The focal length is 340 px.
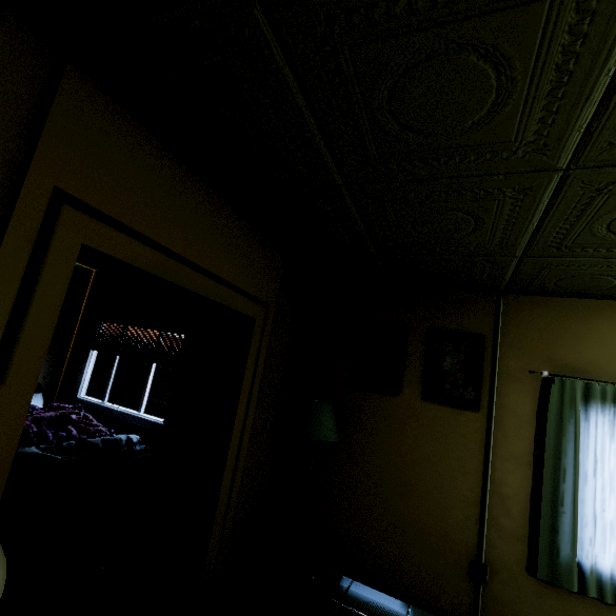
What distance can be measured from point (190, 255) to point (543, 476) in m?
3.16

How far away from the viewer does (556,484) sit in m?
2.70

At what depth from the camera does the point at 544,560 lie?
2.62 meters

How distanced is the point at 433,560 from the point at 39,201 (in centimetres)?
370

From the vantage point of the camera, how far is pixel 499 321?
10.3 feet

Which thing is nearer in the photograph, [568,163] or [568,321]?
[568,163]

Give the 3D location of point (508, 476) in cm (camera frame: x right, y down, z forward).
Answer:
(167, 141, 287)

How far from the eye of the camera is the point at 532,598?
2624mm

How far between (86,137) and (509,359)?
3420 mm

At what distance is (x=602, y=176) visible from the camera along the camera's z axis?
1.52 metres

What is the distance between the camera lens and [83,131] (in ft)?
4.58

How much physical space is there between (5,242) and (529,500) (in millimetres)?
3748

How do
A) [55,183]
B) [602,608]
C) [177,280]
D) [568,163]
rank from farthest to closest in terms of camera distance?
1. [602,608]
2. [177,280]
3. [568,163]
4. [55,183]

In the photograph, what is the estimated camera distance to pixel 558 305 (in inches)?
120

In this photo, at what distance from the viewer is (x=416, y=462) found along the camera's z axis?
3134mm

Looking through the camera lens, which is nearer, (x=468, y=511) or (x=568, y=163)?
(x=568, y=163)

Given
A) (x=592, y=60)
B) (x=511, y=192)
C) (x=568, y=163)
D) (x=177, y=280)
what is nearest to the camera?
(x=592, y=60)

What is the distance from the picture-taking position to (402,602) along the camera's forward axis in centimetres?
289

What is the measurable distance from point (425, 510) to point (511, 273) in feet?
7.09

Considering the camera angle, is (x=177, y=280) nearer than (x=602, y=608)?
Yes

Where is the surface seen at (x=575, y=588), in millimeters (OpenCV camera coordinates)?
(1944, 2045, 2509)

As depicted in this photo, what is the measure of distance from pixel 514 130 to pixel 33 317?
2014 mm

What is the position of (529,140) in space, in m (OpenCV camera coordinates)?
(0.88, -0.67, 1.39)
